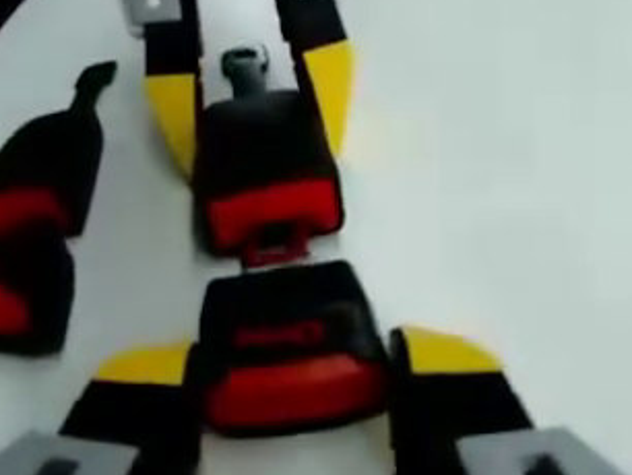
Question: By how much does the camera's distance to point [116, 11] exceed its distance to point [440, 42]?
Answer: 8.3 centimetres.

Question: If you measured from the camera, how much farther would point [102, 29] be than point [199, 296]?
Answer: 15.7 centimetres.

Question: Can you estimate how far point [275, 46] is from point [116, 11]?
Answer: 19.7 centimetres.

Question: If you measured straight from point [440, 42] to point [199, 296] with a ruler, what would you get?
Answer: 21.6 centimetres.

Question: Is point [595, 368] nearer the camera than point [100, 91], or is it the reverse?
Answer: Point [595, 368].

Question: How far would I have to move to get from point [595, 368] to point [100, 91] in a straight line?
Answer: 29.2 centimetres.

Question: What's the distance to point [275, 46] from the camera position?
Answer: 26.2 centimetres.

